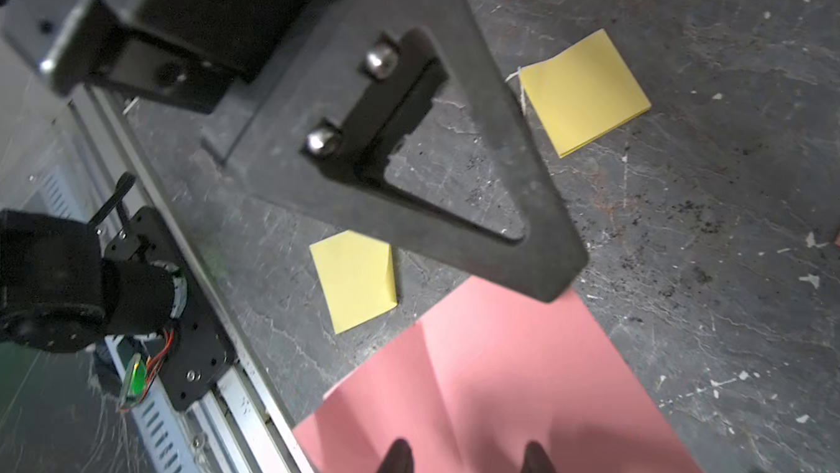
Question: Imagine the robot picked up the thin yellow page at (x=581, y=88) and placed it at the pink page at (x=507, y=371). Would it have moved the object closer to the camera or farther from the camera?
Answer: closer

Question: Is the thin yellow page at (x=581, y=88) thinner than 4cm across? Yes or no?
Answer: no

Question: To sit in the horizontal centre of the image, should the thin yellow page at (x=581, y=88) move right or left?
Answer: left

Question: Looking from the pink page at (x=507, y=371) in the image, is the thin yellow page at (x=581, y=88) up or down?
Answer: up

